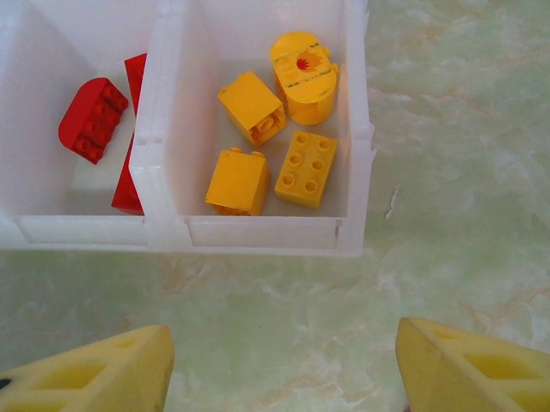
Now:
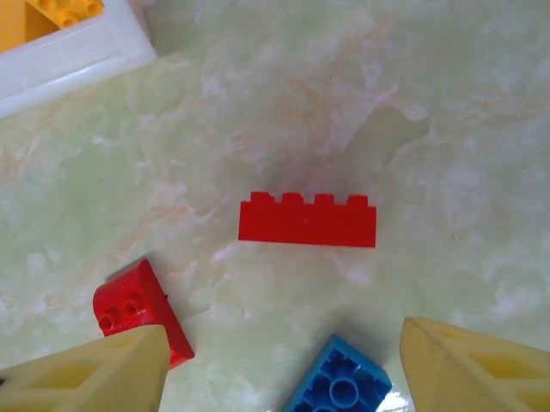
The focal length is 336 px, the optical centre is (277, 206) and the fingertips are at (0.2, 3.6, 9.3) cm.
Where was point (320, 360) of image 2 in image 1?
out of view
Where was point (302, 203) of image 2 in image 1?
out of view
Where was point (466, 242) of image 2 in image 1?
out of view
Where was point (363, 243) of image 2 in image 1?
out of view
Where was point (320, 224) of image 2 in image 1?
out of view
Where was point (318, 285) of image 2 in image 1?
out of view
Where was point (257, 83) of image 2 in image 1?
[429, 295]
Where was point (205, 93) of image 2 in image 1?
[380, 285]
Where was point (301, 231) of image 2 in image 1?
out of view
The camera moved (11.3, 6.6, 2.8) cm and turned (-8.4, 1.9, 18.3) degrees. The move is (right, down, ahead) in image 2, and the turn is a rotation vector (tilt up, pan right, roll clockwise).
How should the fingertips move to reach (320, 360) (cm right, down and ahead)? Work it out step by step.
In image 1: out of view, so can't triangulate
Depth ≈ 16.4 cm
Right of the camera = (x - centre x) × depth / focal length = (320 - 277) × 16.4 / 336 = 2.1 cm
Down from the camera = (y - centre y) × depth / focal length = (360 - 206) × 16.4 / 336 = 7.5 cm
Offset = (right, down, depth) - fingertips = (2.1, 7.5, 16.4) - (0.2, 3.6, 9.3) = (1.9, 3.9, 7.1) cm
Would closing now pinch that exact spot? no
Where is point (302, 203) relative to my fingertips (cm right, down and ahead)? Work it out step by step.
In image 1: out of view, so can't triangulate
Depth ≈ 15.7 cm
Right of the camera = (x - centre x) × depth / focal length = (302 - 277) × 15.7 / 336 = 1.2 cm
Down from the camera = (y - centre y) × depth / focal length = (203 - 206) × 15.7 / 336 = -0.1 cm
Offset = (right, down, depth) - fingertips = (1.2, -0.1, 15.7) - (0.2, 3.6, 9.3) = (1.0, -3.7, 6.4) cm
Would closing now pinch that exact spot? no
